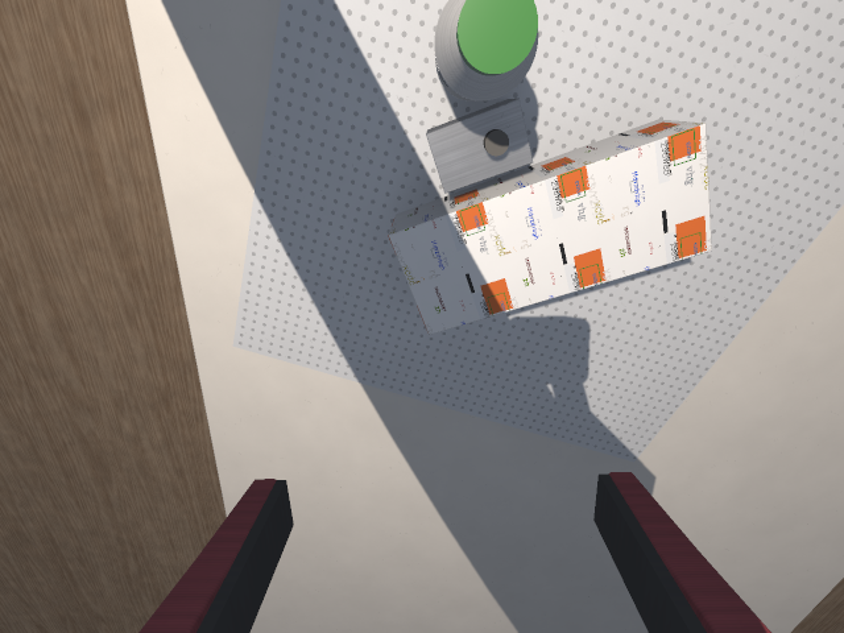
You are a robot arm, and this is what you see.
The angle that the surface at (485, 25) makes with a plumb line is 90°.
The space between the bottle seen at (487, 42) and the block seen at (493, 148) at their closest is 0.6 cm.
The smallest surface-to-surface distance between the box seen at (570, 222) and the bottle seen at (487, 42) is 5.5 cm.
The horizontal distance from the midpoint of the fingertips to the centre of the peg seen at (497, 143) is 6.4 cm.
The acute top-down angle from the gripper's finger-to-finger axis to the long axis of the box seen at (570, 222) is 18°.
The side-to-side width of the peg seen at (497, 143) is 1.5 cm.
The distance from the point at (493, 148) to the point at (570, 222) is 6.9 cm.
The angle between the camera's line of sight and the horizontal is 62°.
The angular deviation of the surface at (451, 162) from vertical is 90°.
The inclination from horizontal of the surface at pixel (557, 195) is 0°.
